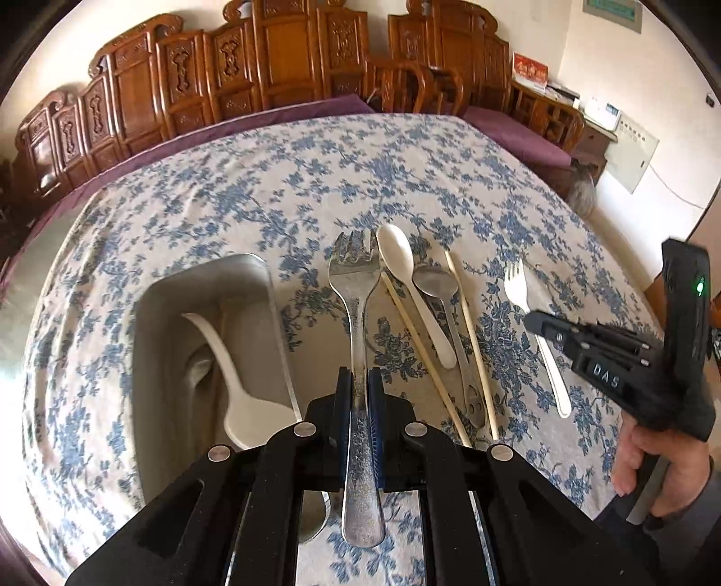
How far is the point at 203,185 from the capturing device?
1.189 feet

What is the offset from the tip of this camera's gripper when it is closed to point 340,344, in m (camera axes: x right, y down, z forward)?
(-0.016, -0.004, 0.095)

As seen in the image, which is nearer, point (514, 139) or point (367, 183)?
point (367, 183)

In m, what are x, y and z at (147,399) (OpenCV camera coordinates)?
(-0.159, 0.069, 0.153)

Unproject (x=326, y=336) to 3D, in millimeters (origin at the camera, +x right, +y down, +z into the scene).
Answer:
(-29, 24, 230)

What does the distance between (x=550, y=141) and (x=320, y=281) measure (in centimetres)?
137.9

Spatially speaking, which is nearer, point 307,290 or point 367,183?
point 307,290

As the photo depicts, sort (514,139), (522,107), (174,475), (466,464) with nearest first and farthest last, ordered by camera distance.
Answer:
(466,464), (174,475), (514,139), (522,107)

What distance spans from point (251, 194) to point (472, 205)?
30.8 centimetres

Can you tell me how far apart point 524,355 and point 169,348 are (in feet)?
1.072

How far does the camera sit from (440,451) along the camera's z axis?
0.222ft

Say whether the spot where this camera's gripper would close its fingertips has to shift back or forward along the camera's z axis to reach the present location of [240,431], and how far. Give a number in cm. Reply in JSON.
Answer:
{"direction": "forward", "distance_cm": 2.6}

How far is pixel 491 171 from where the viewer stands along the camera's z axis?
413 millimetres

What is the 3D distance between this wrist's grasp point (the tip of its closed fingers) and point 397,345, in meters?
0.101

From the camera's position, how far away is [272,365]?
0.697ft

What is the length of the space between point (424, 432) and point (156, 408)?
20.0cm

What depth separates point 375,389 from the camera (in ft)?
0.332

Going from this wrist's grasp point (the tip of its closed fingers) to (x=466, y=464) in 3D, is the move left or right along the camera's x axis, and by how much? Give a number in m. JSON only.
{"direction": "right", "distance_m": 0.032}

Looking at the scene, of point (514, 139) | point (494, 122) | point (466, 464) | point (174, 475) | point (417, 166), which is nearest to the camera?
point (466, 464)

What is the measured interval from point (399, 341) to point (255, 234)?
0.203 m

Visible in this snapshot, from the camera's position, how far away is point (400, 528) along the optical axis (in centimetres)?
14.6

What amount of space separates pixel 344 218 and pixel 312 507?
0.291m

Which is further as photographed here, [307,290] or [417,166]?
[417,166]

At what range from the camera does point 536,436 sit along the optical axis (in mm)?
180

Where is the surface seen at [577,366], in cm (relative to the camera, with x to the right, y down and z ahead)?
(13.2, 3.6, 12.8)

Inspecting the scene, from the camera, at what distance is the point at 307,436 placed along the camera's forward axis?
7.6cm

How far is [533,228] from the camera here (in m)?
0.329
